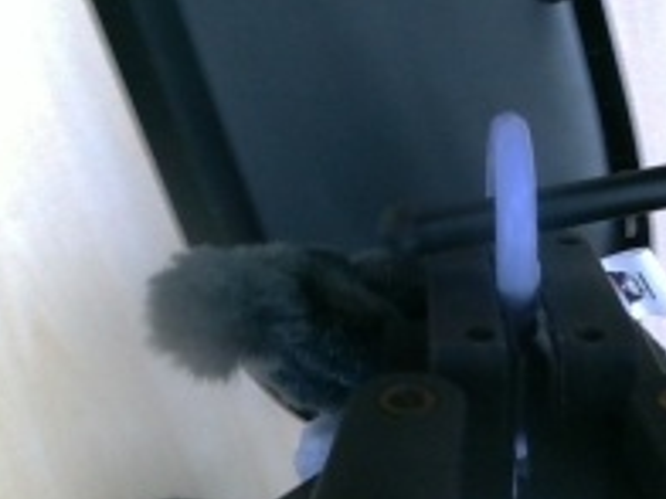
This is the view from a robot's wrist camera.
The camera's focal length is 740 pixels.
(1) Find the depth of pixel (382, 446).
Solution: 0.065 meters
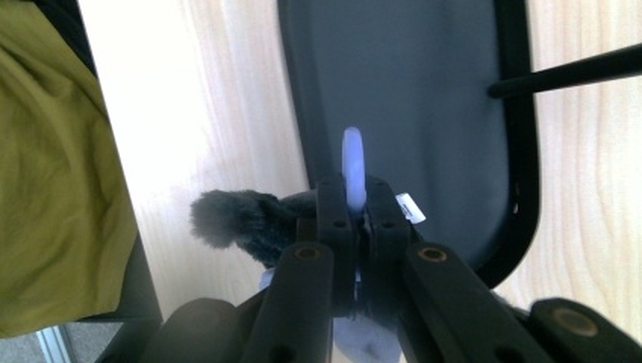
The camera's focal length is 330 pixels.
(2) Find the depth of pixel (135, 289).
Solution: 0.372 meters
